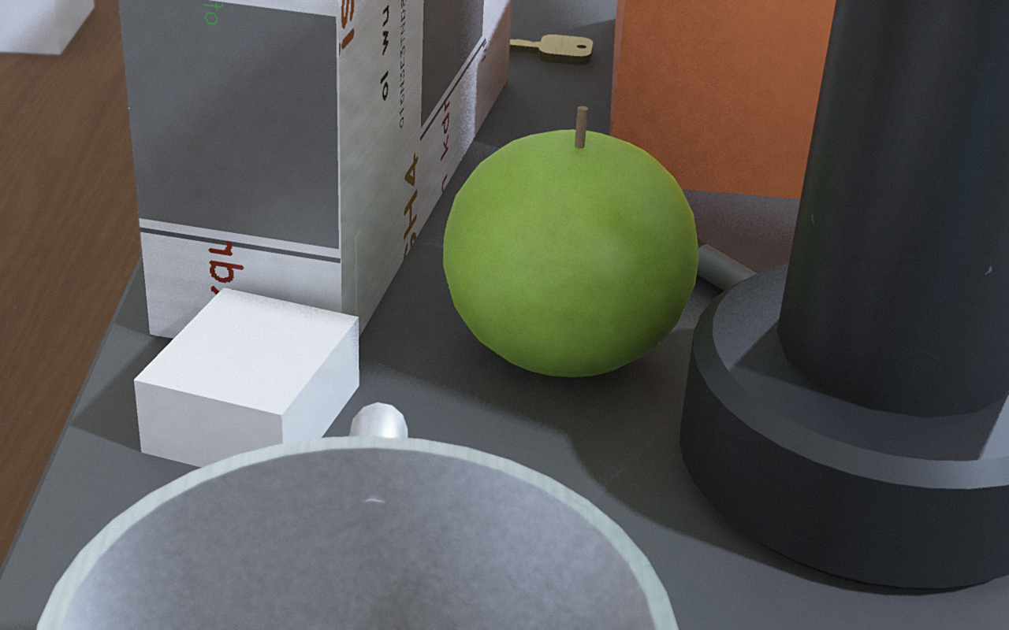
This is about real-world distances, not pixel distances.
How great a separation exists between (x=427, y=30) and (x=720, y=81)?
10.0 cm

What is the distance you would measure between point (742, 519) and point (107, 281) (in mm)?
1451

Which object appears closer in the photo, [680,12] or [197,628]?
[197,628]

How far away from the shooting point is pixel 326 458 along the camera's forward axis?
222 millimetres

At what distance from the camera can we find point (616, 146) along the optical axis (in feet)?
1.172

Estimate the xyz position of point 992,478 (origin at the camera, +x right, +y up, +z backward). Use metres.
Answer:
(0.100, -0.033, -0.295)

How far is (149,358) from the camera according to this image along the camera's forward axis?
37.3 cm

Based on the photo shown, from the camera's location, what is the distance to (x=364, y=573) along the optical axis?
0.236m

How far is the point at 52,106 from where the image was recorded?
207.3 centimetres

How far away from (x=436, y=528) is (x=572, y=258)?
0.121 metres

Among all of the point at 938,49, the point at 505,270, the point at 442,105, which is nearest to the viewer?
the point at 938,49

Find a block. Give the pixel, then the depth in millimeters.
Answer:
(247, 379), 331 millimeters

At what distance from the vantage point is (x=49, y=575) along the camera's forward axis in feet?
0.993

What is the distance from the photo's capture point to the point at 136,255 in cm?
172.7

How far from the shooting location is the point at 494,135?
0.498 m

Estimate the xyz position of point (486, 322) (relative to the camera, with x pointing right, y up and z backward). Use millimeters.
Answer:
(-4, -2, -353)

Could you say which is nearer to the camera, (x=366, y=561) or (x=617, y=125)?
(x=366, y=561)

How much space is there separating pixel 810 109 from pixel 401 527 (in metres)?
0.268
